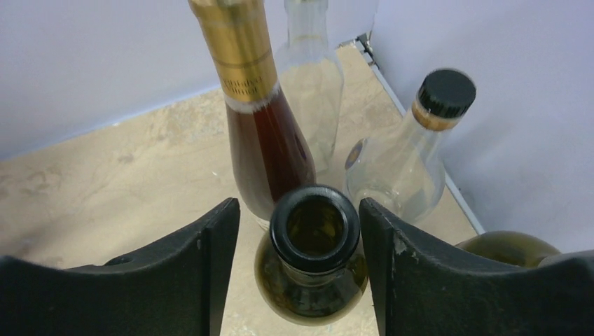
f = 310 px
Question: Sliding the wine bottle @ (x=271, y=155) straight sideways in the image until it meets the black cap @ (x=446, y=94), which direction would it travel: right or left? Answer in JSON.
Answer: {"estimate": "right"}

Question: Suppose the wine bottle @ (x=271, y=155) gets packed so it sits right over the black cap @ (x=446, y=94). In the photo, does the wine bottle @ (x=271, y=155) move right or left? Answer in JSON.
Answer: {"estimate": "right"}

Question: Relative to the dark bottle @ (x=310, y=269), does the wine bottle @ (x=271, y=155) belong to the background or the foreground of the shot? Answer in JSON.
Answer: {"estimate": "the background"}

